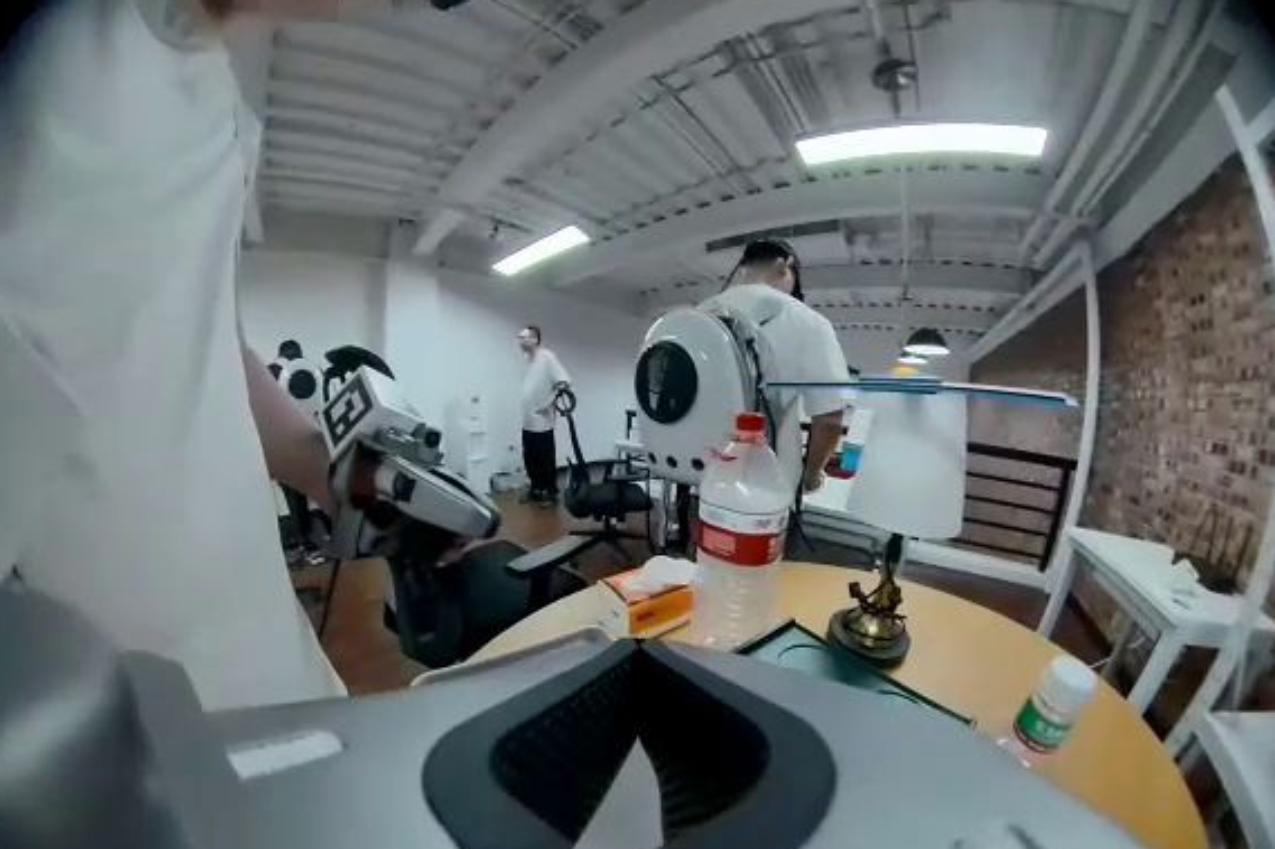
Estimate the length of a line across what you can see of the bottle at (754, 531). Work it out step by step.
Actual size ≈ 9.0 cm
Edges: (700, 527), (785, 534)
Apparent size = √((785 - 700)² + (534 - 527)²) = 85 px
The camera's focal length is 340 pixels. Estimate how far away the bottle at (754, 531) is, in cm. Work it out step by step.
Distance = focal length · actual size / apparent size = 340 · 9.0 / 85 = 36.0 cm
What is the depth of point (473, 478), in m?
3.559
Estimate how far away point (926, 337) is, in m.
3.074
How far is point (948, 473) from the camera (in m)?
0.306
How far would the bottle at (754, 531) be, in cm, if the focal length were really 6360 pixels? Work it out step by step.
Distance = focal length · actual size / apparent size = 6360 · 9.0 / 85 = 673.4 cm
